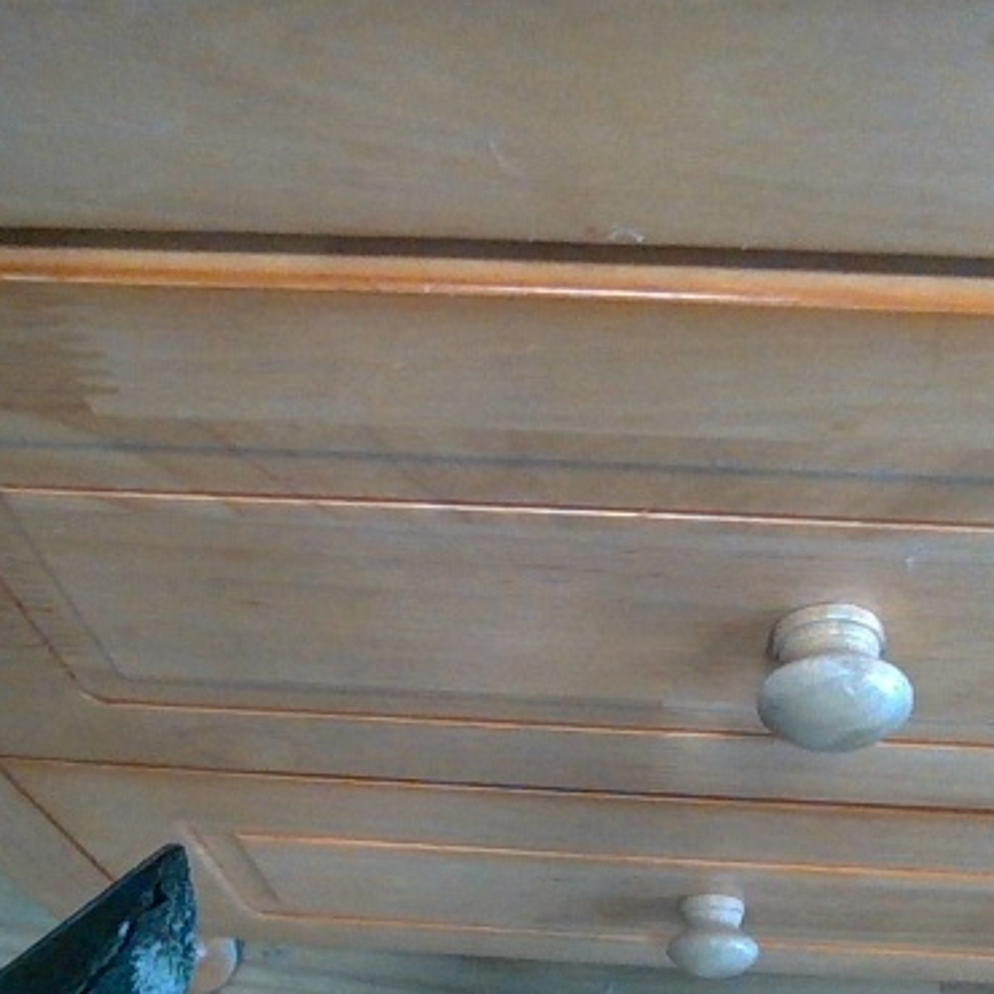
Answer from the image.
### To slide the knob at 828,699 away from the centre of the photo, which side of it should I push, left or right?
Left.

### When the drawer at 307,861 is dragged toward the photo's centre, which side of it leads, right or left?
Right.

